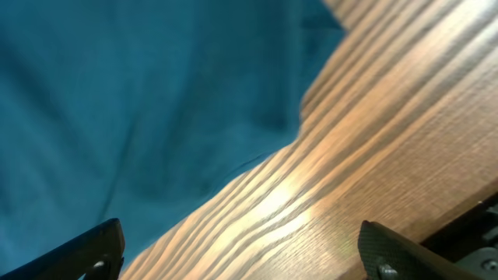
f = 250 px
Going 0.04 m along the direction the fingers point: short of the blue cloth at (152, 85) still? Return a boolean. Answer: True
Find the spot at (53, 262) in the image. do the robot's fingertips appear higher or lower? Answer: Higher
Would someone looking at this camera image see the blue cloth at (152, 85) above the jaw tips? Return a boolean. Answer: True
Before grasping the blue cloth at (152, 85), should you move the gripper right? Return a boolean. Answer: False
